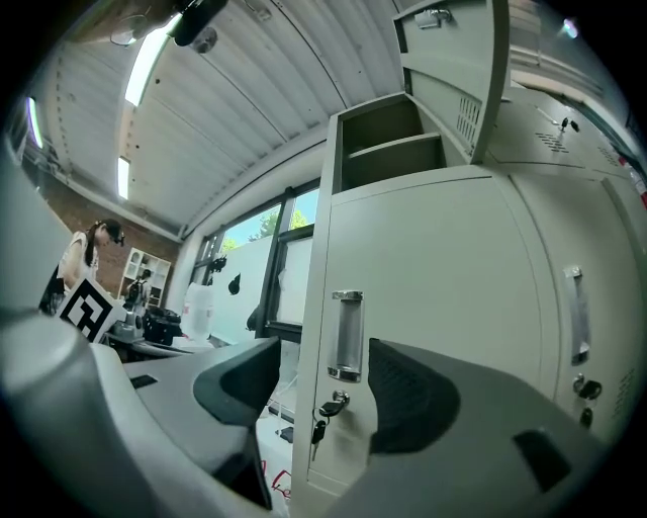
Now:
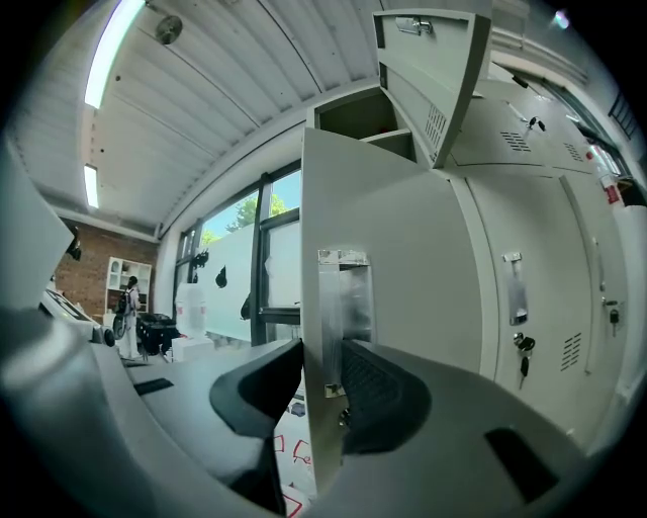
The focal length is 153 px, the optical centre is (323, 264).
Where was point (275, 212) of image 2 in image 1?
[295, 227]
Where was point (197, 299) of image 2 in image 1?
[205, 302]
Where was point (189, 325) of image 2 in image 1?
[192, 326]
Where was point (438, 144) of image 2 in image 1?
[474, 136]
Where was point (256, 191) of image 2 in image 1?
[279, 205]
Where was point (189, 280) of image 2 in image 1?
[204, 283]
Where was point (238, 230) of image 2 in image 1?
[258, 240]
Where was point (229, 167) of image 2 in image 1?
[256, 178]
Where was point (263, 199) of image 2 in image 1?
[284, 212]
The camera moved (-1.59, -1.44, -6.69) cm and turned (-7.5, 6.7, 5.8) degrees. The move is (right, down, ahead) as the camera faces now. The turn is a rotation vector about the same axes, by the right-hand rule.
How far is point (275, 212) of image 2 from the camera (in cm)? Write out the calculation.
Match in image 1: (295, 227)
Lens distortion: small
With the camera's turn undone = (295, 227) rotated by (7.5, -6.7, -5.8) degrees = (269, 208)
Shift in x = 269 − 275 = -6 px, too small to triangulate
Depth ≈ 148.2 cm
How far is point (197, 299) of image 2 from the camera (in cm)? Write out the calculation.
Match in image 1: (205, 302)
Lens distortion: too large to triangulate
Depth ≈ 103.6 cm
